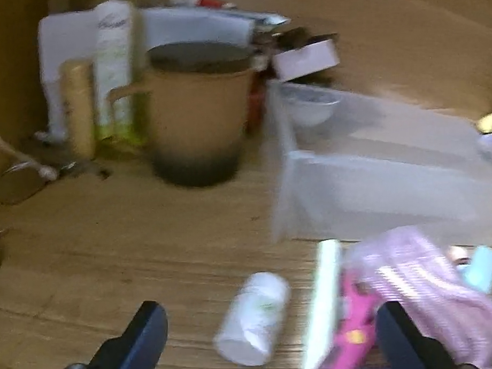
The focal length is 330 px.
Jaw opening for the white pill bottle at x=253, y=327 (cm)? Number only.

3.0

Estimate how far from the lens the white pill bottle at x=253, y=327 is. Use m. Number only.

0.157

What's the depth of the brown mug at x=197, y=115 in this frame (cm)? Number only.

23.9

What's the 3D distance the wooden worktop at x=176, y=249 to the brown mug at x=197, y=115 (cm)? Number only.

10.2

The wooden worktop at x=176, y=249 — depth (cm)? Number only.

22.8

